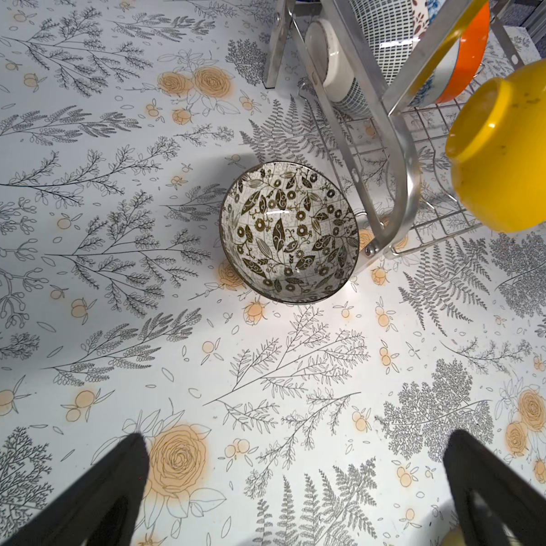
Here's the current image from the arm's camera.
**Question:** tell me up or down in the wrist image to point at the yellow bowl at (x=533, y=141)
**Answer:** Head up to aim at the yellow bowl at (x=533, y=141).

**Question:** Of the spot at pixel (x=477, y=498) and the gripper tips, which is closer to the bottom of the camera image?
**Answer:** The spot at pixel (x=477, y=498) is closer to the bottom edge than the gripper tips.

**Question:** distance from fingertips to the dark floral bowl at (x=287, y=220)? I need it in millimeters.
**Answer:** The dark floral bowl at (x=287, y=220) is 226 mm away.

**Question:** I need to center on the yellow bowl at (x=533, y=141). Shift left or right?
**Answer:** Pretty sure it's right.

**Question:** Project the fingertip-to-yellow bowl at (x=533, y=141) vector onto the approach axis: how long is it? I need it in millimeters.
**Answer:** 129 mm along the approach axis.

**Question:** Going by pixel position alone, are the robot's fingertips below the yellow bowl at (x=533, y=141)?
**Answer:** Yes.

